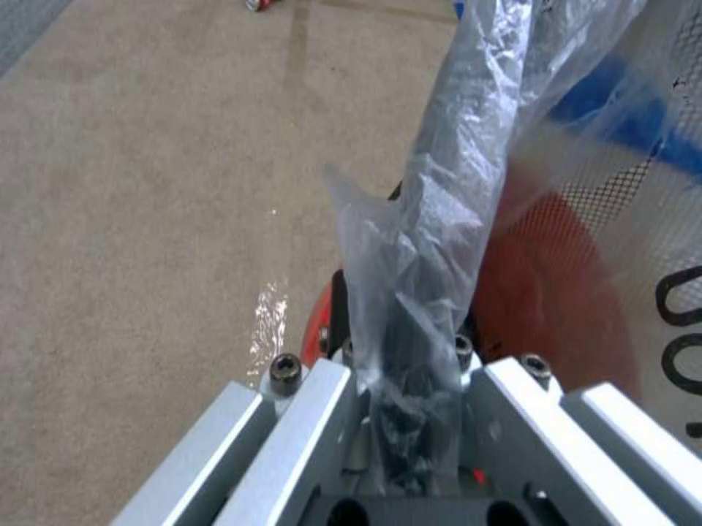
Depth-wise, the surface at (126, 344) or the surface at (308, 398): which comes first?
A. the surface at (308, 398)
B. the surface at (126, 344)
A

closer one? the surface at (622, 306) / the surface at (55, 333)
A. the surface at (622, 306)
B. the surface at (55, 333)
A

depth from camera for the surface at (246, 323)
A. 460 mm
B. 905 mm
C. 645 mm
A

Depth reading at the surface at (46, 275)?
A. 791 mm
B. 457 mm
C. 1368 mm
B

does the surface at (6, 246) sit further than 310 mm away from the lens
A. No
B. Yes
B

